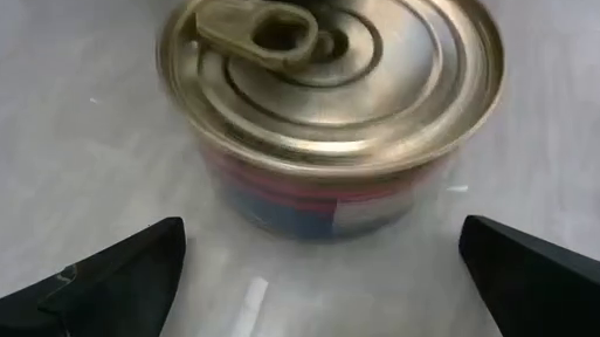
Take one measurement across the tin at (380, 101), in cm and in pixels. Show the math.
Physical span ≈ 7.1 cm
Endpoints: (176, 101), (495, 101)
Span in pixels = 495 - 176 = 319 px
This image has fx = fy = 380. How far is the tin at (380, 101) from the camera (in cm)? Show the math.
Depth = focal length · physical span / span in pixels = 380 · 7.1 / 319 = 8.5 cm
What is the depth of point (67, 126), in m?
0.137
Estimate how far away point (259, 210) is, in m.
0.103
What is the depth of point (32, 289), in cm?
6.5
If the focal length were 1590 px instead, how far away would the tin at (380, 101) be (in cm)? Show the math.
Depth = focal length · physical span / span in pixels = 1590 · 7.1 / 319 = 35.4 cm
